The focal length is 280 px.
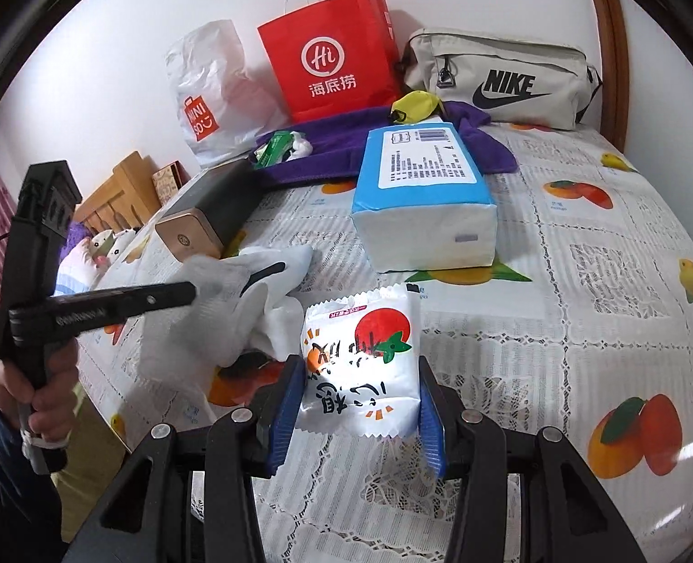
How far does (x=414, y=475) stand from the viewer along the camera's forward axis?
107mm

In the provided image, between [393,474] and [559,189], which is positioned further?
[559,189]

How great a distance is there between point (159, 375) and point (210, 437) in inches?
4.57

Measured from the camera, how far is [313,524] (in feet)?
0.32

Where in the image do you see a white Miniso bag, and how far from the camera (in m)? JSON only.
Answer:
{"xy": [210, 101], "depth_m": 0.425}

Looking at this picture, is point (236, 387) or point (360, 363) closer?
point (360, 363)

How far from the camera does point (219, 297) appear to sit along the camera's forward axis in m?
0.18

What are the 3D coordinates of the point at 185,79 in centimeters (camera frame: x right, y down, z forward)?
(-33.8, -42.0, 39.4)

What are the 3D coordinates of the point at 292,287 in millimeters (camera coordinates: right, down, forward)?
(-39, 4, 201)

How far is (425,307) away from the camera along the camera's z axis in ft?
0.55

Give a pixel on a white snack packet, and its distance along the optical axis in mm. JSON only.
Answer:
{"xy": [360, 368], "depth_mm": 104}

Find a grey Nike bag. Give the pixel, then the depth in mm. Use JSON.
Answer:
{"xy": [501, 78], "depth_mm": 313}

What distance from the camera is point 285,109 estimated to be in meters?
0.53

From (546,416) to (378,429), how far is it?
0.298ft

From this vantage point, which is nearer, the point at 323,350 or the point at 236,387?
the point at 323,350

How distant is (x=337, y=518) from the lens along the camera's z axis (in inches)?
3.91

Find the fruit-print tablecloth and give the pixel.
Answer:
(601,278)

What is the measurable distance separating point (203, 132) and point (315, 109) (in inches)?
9.79

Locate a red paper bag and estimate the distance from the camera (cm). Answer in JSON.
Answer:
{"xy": [333, 60], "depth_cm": 39.4}

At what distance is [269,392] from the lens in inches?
3.43

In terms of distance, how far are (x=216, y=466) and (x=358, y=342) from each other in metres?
0.07

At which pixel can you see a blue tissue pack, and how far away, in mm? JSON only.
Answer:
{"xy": [424, 200], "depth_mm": 154}

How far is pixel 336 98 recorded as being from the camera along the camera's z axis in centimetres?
45.5
